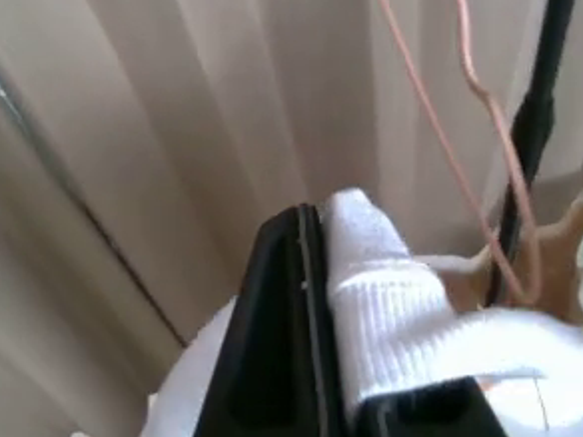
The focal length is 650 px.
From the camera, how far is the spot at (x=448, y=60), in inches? The depth is 34.1 in.
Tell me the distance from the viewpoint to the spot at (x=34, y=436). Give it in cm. I'd say 119.5 cm.
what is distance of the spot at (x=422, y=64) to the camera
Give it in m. Close to 0.860 m.
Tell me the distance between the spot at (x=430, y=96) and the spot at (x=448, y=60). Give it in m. approx 0.060 m
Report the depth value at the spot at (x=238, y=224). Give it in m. Depth: 0.987 m.
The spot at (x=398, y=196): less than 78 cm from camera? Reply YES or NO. NO
